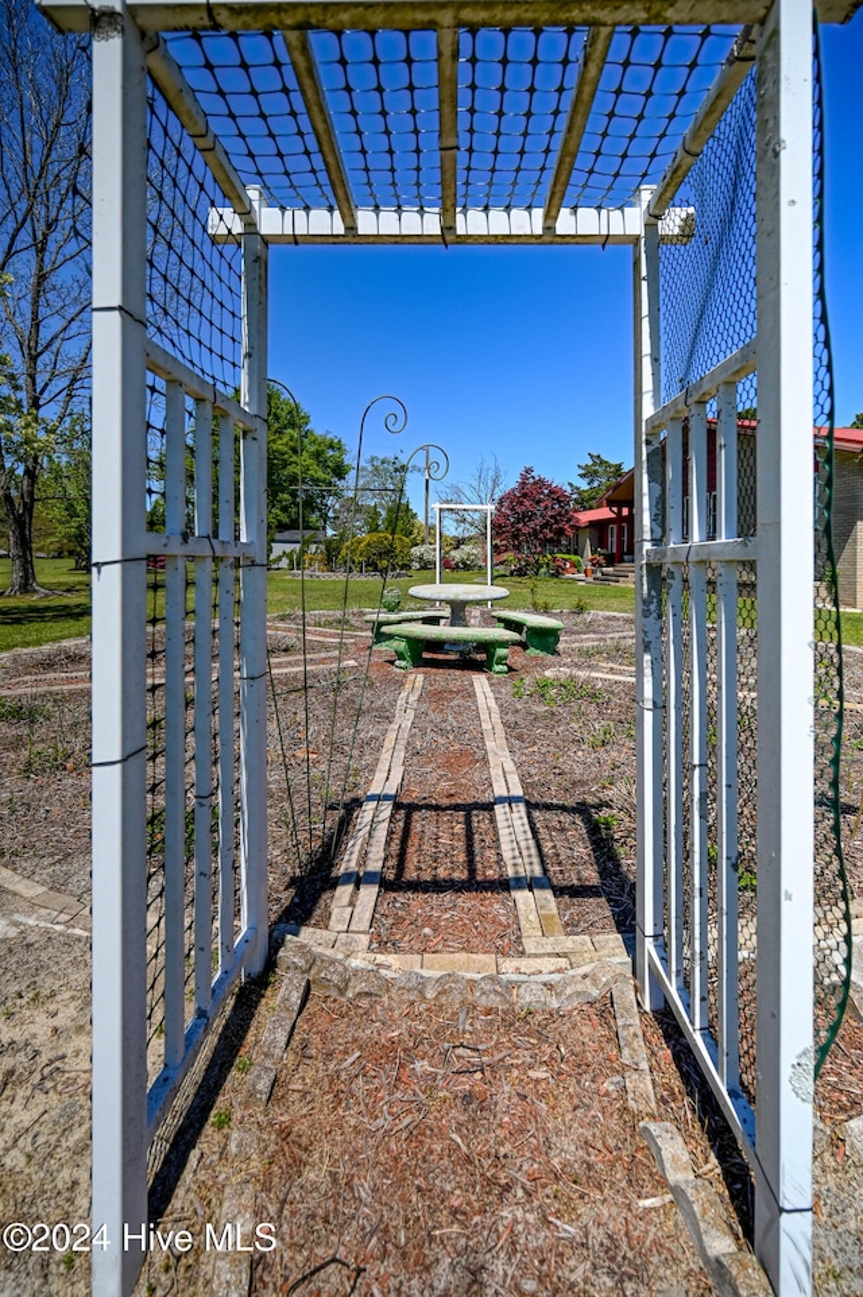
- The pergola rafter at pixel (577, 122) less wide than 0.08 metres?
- yes
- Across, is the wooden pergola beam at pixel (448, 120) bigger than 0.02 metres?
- yes
